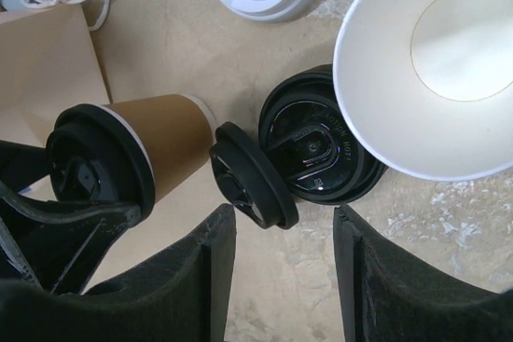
Which image half, right or left, should the arm drop a lid in so it shares a side with the black lid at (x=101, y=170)? left
Looking at a transparency of this image from its reverse side, is the black lid to the left or right? right
